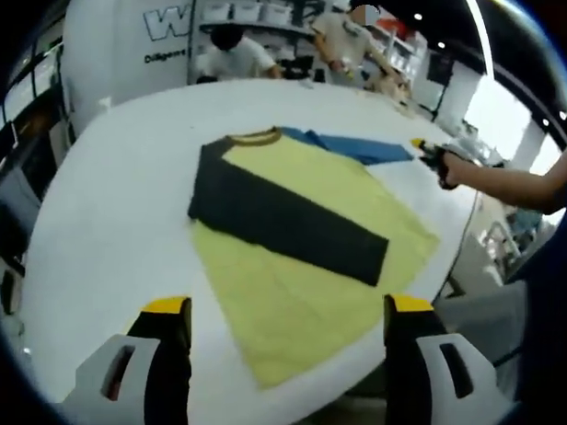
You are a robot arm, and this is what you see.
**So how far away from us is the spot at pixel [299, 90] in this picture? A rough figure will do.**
about 87 cm

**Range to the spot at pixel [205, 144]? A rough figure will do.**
about 38 cm

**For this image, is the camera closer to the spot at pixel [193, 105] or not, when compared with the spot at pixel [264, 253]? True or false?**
false

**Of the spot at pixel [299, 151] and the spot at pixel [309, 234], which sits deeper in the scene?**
the spot at pixel [299, 151]

